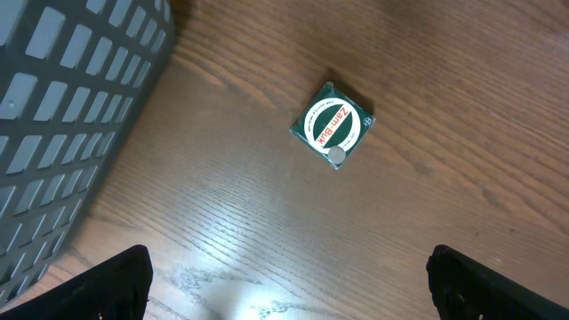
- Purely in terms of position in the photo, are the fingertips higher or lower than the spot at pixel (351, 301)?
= higher
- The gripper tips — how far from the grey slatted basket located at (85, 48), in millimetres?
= 177
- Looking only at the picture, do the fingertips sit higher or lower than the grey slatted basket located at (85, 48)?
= lower
